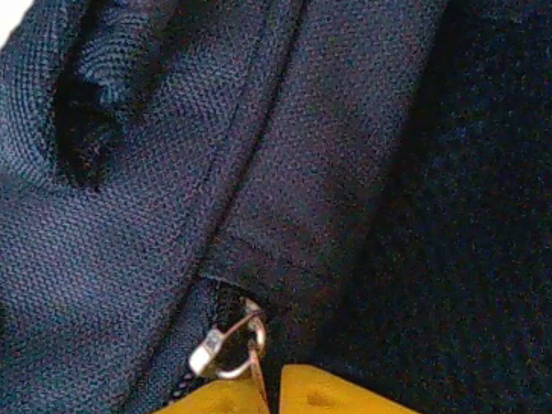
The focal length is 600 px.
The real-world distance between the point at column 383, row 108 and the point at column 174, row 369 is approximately 0.052 metres.
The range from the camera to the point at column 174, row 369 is 0.094 metres.
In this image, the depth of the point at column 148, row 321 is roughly 0.090 metres.
